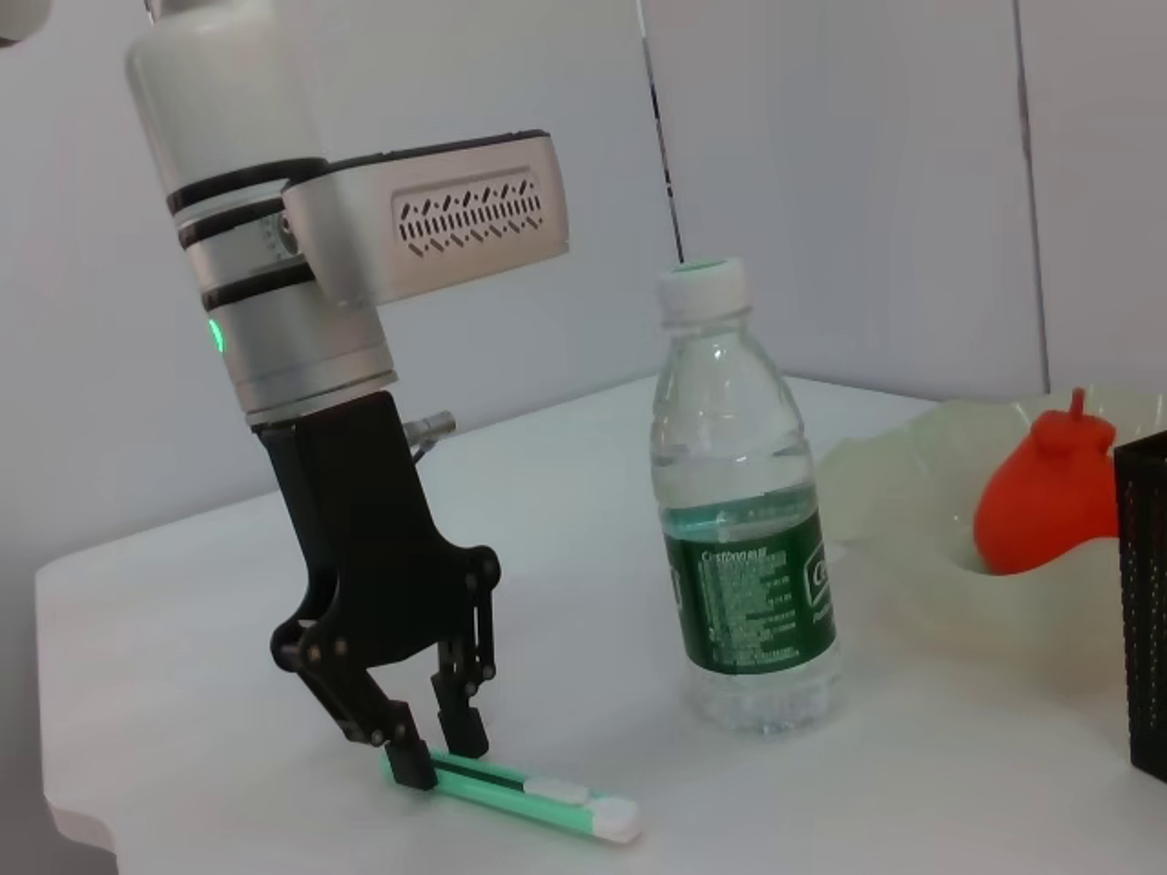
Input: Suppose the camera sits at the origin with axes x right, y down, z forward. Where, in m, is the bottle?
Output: [0.048, 0.005, 0.392]
